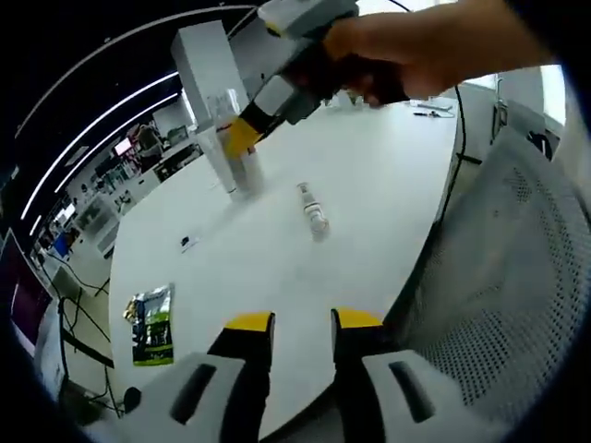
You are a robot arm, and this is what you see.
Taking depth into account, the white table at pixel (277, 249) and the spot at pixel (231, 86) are 301.8 cm apart.
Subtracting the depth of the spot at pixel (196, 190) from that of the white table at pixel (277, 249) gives -29.9 cm.
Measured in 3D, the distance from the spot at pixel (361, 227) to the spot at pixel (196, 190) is 55.8 cm.
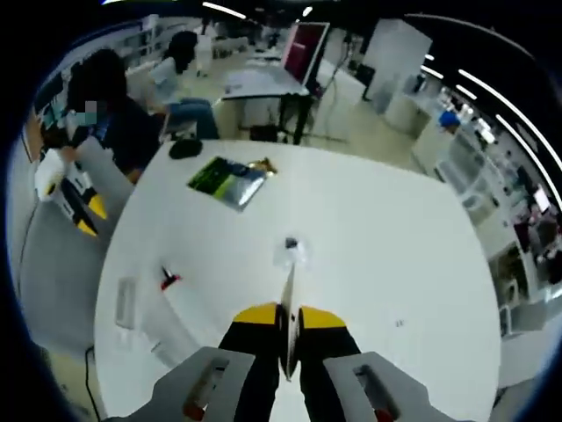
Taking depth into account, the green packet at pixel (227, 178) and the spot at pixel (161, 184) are 16.9 cm apart.
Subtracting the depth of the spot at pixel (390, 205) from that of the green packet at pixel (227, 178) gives -6.0 cm.
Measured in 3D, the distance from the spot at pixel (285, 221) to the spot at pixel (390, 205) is 29.1 cm.
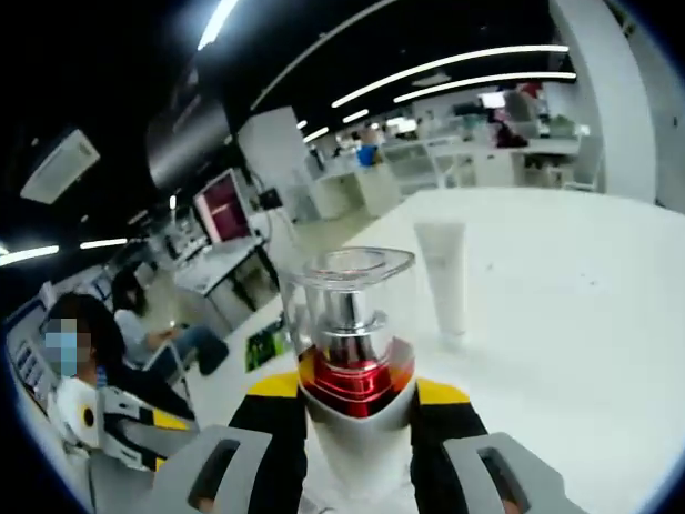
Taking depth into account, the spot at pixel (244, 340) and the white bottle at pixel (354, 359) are 51.5 cm apart.
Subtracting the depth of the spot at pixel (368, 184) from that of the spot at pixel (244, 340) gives -236.9 cm.
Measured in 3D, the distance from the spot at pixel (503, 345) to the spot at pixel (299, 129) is 492.8 cm.
